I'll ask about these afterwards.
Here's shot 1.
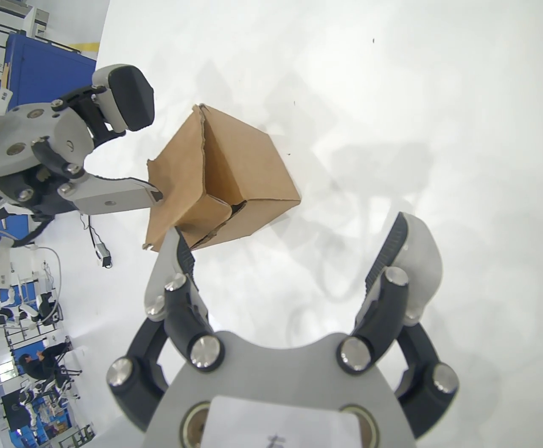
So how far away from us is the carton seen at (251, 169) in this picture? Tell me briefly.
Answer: Measured from the camera, the carton seen at (251, 169) is 5.8 in away.
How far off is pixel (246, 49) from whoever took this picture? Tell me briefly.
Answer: Pixel (246, 49) has a depth from the camera of 8.4 in.
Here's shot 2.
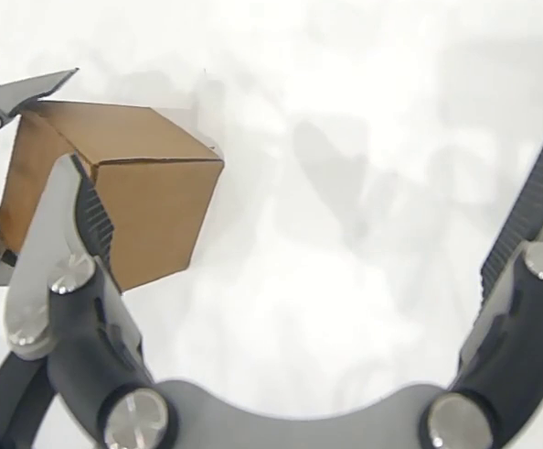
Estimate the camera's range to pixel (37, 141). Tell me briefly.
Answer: The depth of pixel (37, 141) is 9.0 in.
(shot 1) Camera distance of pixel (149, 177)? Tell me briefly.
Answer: In camera coordinates, pixel (149, 177) has a depth of 6.2 in.
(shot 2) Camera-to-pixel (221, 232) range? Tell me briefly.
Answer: The z-distance from the camera to pixel (221, 232) is 10.7 in.
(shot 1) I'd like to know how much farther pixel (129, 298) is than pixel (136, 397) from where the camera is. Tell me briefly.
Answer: The additional distance from the camera to pixel (129, 298), beyond pixel (136, 397), is 74.6 in.
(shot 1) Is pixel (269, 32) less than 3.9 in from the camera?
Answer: No.
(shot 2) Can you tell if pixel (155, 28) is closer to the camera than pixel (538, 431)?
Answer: No.
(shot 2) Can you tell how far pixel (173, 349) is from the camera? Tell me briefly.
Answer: Pixel (173, 349) is at a depth of 12.3 in.
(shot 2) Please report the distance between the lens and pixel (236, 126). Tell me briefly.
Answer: Looking through the camera, pixel (236, 126) is about 9.9 in away.
